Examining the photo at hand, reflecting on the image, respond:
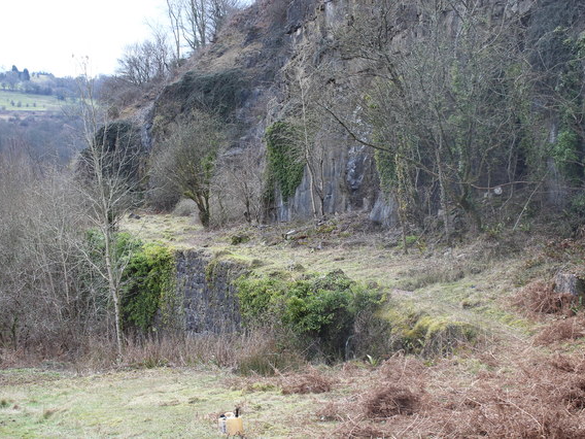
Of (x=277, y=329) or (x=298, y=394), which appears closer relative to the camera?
(x=298, y=394)

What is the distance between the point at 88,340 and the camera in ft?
56.2

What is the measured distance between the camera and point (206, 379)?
807 cm

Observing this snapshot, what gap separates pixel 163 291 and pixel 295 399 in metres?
12.8

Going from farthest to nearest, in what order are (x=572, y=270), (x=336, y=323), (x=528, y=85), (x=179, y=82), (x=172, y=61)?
(x=172, y=61), (x=179, y=82), (x=528, y=85), (x=336, y=323), (x=572, y=270)

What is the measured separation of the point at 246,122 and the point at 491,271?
28201mm

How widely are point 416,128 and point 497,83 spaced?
211 cm

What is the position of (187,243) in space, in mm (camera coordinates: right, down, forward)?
(-3619, 839, 20735)

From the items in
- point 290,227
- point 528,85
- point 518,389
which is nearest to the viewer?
point 518,389

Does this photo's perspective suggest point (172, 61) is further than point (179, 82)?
Yes

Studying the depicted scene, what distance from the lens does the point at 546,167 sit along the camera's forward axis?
12.8m

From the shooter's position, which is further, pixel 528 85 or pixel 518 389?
pixel 528 85

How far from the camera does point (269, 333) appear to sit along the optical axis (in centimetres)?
1079

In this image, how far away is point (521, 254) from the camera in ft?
35.9

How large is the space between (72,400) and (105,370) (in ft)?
12.5

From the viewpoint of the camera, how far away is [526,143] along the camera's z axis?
43.5ft

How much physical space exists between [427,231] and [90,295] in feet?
35.1

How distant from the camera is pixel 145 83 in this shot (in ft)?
179

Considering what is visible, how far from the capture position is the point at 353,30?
15.1 meters

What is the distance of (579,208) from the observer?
38.1 ft

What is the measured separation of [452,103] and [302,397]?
9.60m

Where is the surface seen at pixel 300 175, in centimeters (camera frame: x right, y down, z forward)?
(31, -173, 2356)

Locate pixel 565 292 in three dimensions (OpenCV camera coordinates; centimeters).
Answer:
(361, 96, 778)
